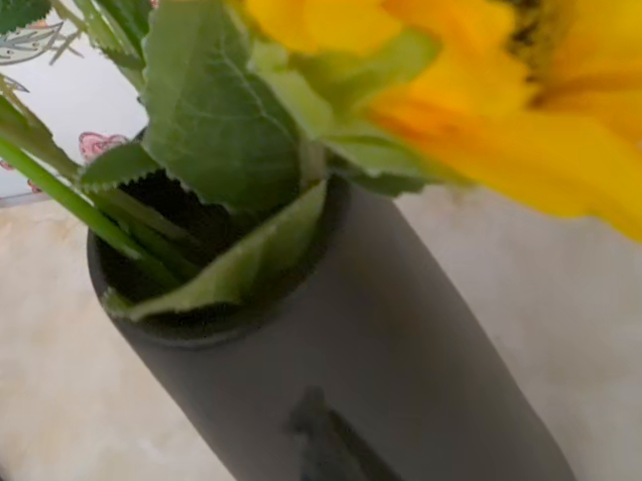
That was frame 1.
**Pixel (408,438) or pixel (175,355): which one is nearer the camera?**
pixel (175,355)

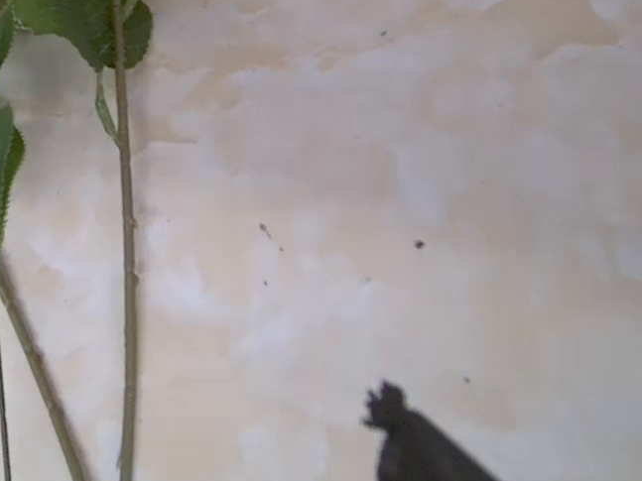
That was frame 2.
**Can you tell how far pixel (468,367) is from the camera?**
26.0 cm

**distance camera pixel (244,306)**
25.0 cm

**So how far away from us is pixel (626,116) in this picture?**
27.9 cm

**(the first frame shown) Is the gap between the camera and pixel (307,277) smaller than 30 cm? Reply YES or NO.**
YES

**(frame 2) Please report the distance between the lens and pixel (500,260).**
26.6 cm

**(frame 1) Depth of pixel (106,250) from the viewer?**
16.7 cm

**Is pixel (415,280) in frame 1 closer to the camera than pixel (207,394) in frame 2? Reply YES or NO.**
YES

